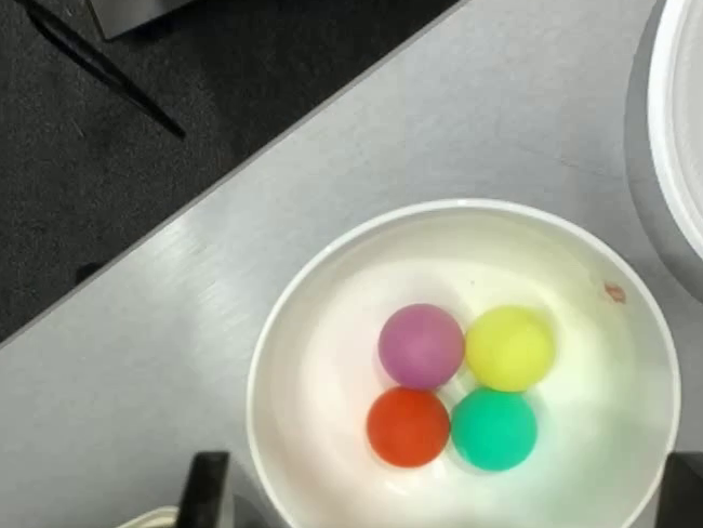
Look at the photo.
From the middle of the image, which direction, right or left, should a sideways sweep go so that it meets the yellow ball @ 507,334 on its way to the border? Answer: right
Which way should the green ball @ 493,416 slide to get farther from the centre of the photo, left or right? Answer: right
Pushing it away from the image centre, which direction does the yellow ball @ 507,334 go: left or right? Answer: right
